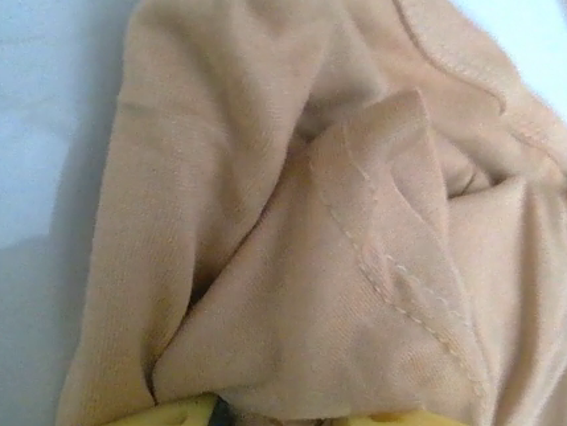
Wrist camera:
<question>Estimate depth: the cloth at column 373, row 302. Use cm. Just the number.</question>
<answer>8</answer>
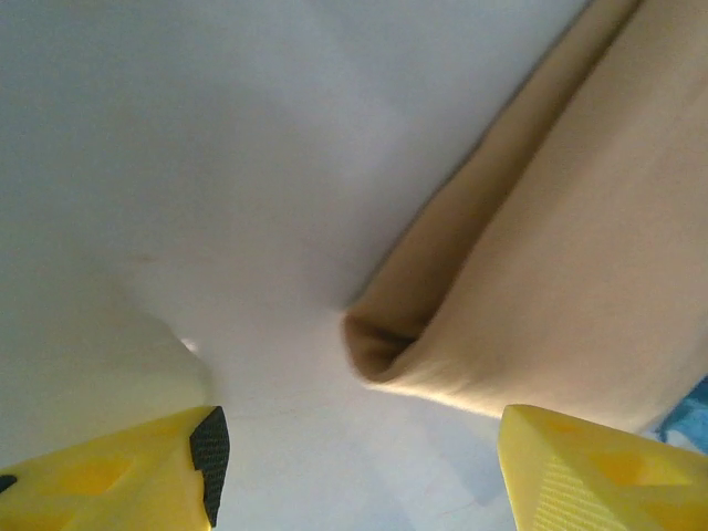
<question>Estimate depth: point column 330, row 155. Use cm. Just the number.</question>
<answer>8</answer>
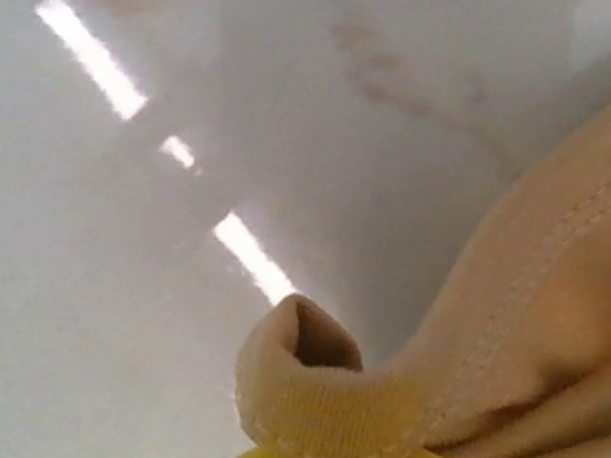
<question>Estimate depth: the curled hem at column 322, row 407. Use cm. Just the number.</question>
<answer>8</answer>
